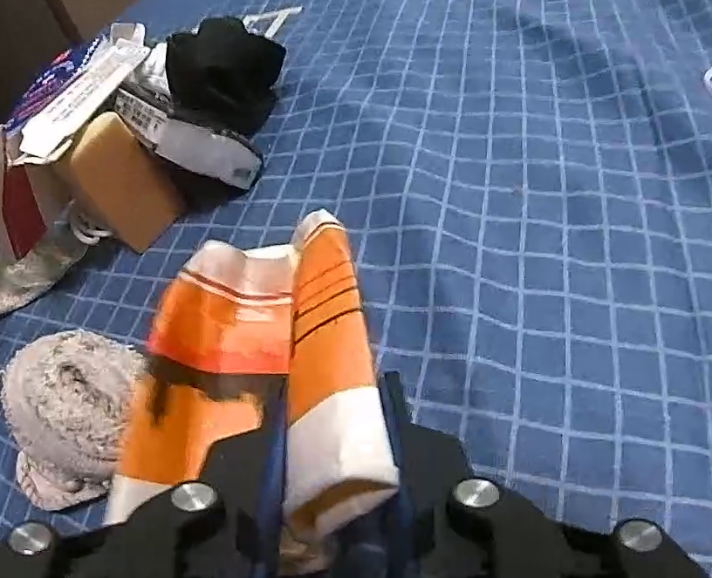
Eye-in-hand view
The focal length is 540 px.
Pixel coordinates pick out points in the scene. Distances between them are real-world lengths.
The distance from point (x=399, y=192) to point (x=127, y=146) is 0.10 m.
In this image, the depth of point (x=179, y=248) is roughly 0.19 m.
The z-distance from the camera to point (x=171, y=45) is 0.22 m.
